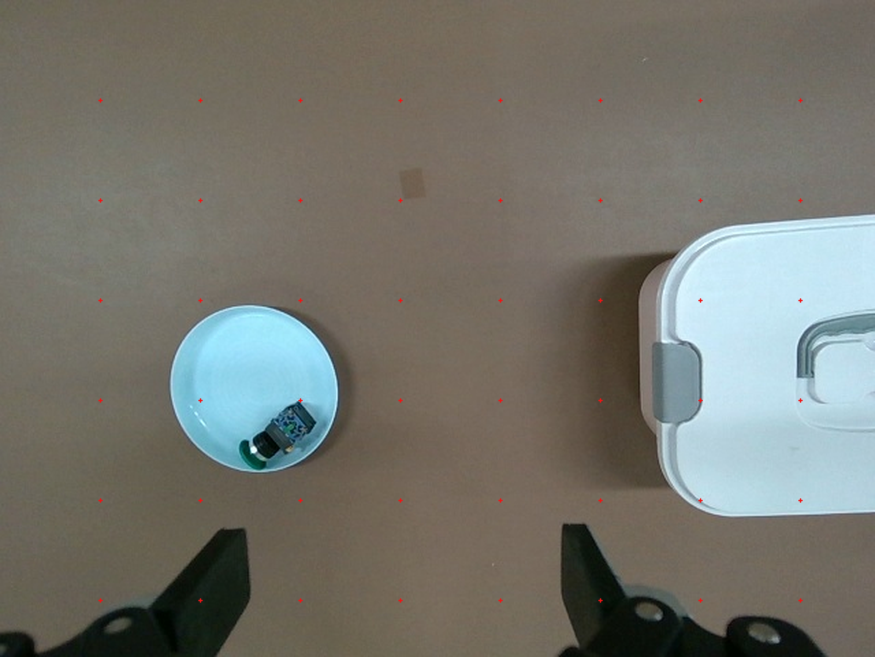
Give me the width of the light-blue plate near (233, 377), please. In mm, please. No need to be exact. 186
